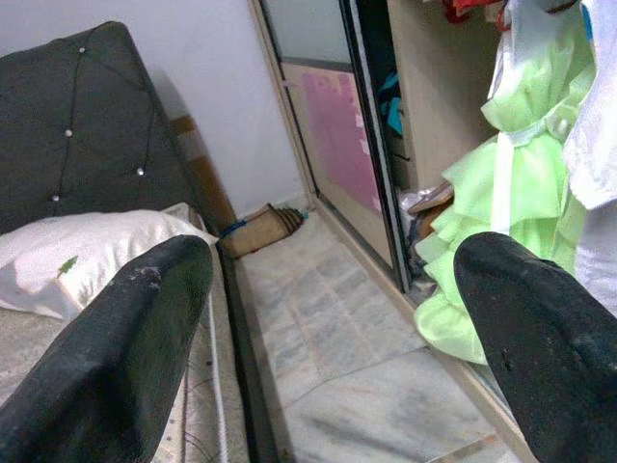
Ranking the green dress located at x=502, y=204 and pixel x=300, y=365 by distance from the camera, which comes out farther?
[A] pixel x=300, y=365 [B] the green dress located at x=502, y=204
[A]
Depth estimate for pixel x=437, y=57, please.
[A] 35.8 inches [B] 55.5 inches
[A]
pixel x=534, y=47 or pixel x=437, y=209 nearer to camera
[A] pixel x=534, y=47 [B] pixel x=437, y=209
[A]
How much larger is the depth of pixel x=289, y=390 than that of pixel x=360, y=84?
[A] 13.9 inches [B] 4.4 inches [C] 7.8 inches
[C]
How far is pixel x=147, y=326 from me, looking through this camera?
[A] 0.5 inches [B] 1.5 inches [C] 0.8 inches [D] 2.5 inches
[D]
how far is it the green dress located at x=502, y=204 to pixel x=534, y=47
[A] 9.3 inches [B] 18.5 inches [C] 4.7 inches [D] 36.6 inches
[A]
